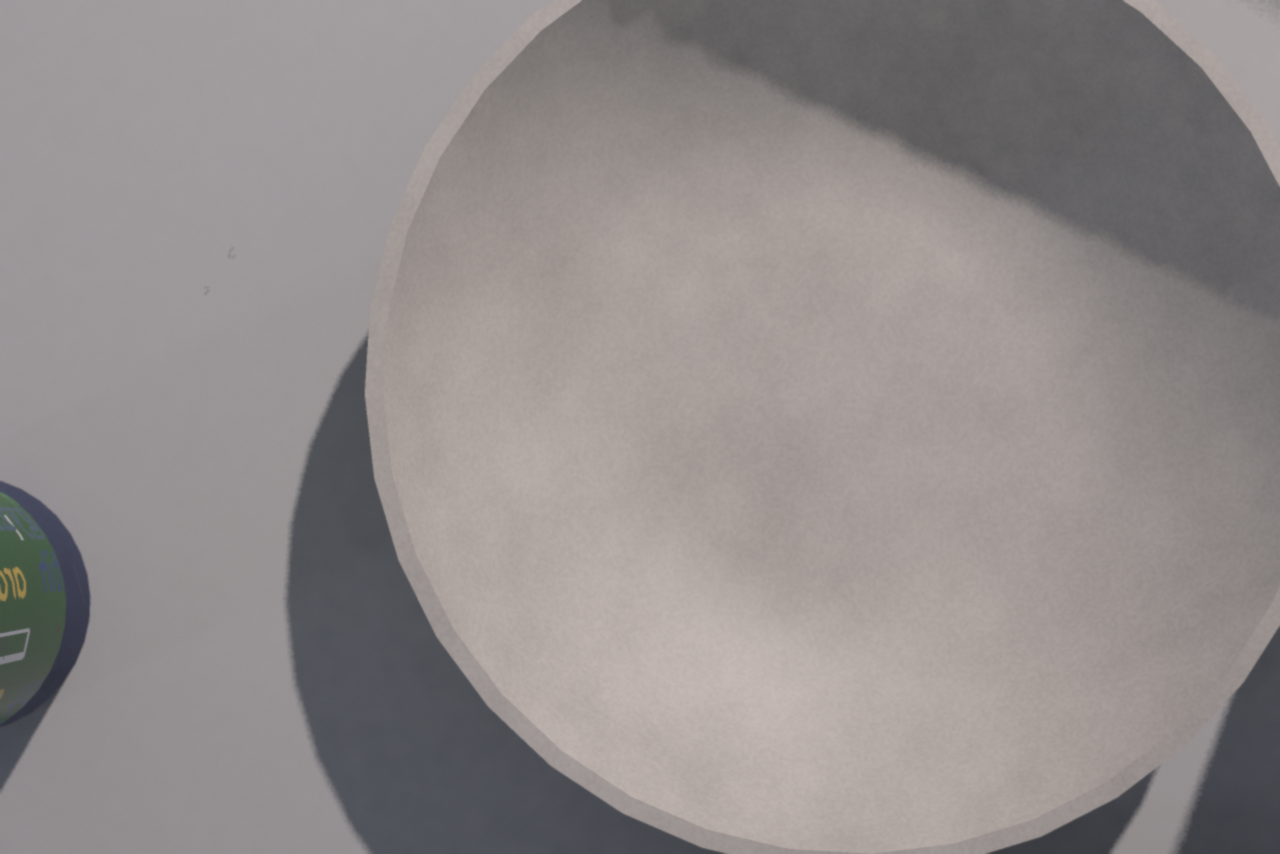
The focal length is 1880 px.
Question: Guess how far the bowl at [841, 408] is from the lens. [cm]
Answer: approx. 34.0 centimetres

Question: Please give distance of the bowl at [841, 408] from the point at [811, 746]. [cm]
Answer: approx. 6.1 centimetres

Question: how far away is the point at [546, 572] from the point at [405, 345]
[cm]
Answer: approx. 4.8 centimetres

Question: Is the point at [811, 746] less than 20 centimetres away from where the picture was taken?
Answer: no

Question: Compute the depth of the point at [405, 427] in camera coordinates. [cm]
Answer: approx. 31.2 centimetres

